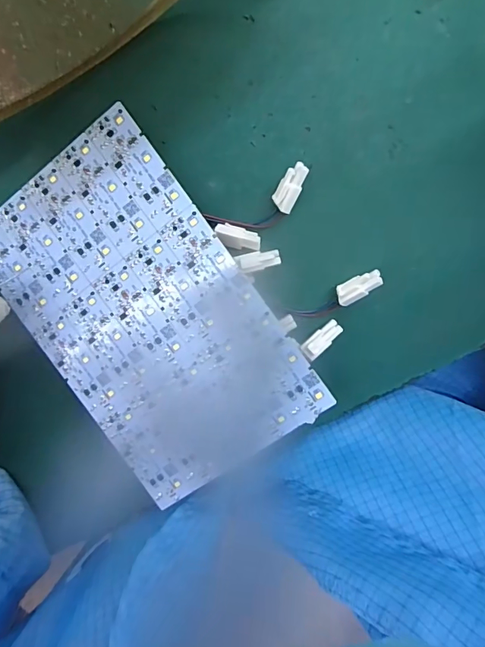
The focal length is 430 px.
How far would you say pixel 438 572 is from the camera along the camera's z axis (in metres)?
0.19

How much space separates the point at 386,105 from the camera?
0.736ft

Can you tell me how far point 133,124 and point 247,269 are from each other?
9.5 centimetres

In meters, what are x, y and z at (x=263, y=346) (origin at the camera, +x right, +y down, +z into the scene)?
(0.011, 0.012, 0.230)

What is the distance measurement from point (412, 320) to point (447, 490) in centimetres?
9.0

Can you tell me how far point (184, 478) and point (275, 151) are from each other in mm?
190

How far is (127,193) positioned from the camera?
22.3 centimetres

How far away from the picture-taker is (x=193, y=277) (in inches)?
8.99

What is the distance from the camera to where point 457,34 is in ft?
0.72

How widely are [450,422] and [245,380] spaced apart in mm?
108

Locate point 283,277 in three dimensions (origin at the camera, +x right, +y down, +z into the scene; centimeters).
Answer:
(2.2, -2.6, 24.2)

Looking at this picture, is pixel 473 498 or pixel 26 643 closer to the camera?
pixel 473 498

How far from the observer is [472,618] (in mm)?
168

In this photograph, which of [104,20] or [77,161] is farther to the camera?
[77,161]

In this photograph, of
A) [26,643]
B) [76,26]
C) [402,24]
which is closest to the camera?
[76,26]

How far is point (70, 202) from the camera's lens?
0.23 m

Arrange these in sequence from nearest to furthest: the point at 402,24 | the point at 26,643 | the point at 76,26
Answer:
the point at 76,26
the point at 402,24
the point at 26,643

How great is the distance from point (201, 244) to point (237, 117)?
0.238 ft

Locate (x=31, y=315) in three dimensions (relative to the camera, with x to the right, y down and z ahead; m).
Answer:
(-0.121, -0.005, 0.242)

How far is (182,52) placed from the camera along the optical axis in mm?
223

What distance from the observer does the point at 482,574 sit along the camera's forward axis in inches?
7.52

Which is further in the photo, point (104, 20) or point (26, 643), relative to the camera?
point (26, 643)

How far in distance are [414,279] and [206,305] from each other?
0.388ft
